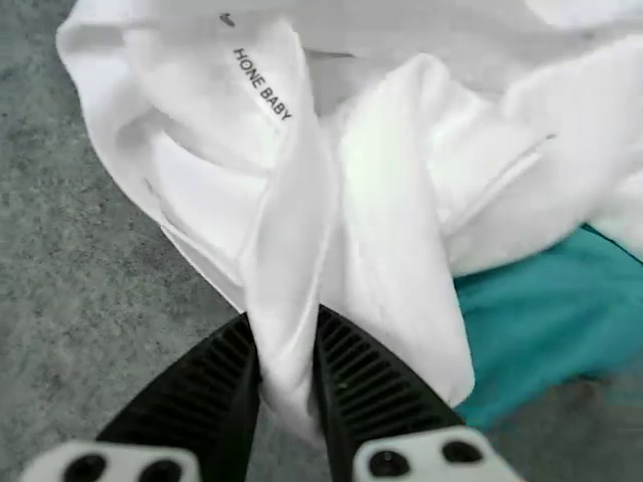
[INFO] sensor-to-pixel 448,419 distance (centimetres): 8.6
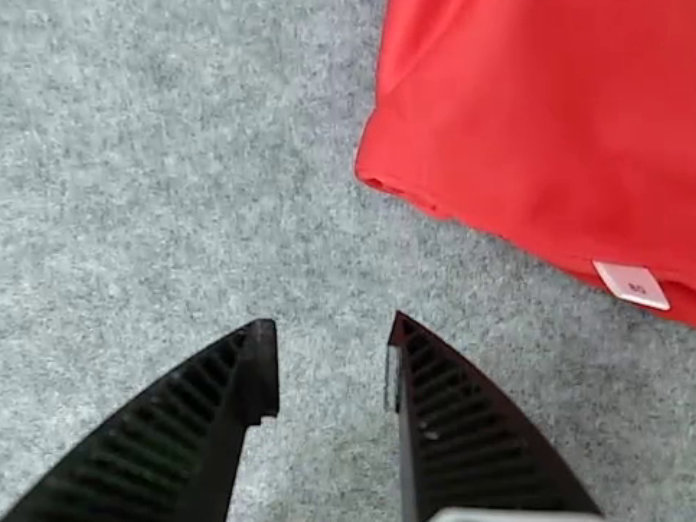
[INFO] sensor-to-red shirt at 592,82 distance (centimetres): 19.6
